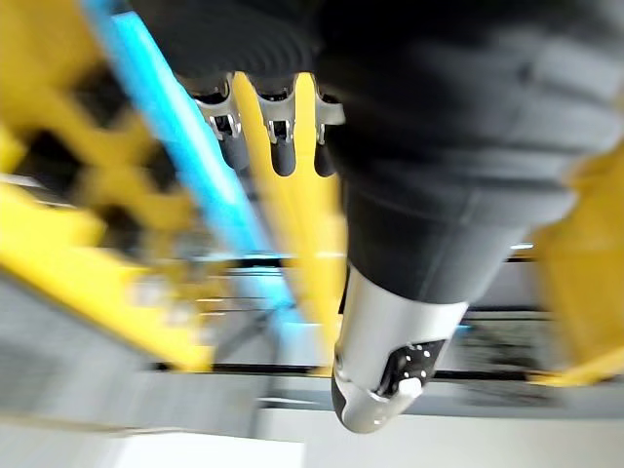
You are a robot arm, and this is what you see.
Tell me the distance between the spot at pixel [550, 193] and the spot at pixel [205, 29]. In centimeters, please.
8.8
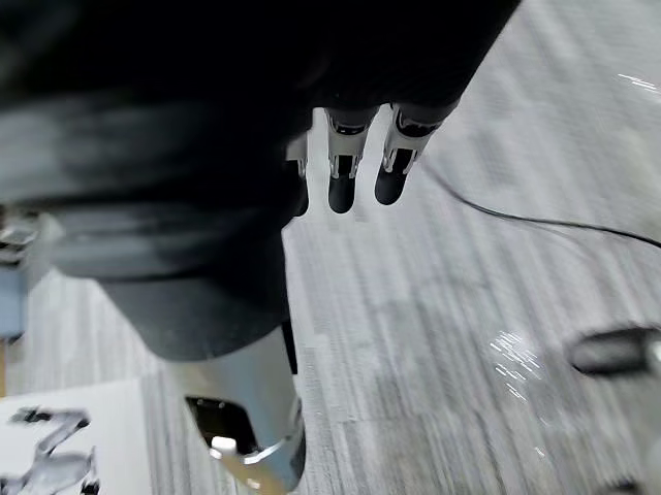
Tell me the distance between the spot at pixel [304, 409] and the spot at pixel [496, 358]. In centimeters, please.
42.5
